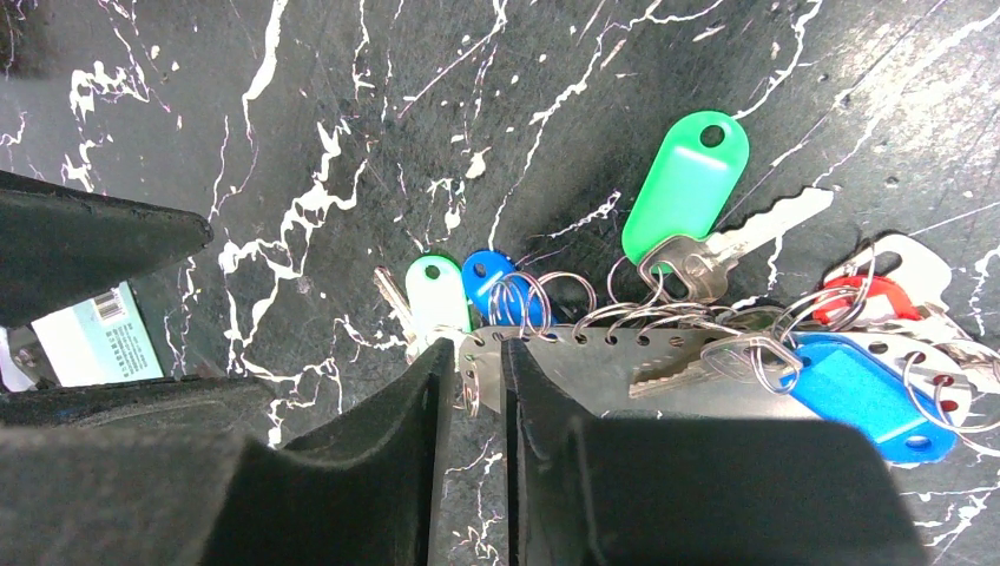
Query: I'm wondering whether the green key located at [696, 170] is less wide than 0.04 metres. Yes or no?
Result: yes
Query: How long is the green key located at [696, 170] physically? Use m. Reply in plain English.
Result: 0.038 metres end to end.
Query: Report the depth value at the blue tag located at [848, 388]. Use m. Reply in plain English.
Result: Its depth is about 0.135 metres.
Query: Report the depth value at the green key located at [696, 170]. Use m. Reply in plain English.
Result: I'd say 0.136 metres.
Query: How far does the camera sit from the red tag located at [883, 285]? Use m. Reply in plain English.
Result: Its depth is about 0.129 metres.
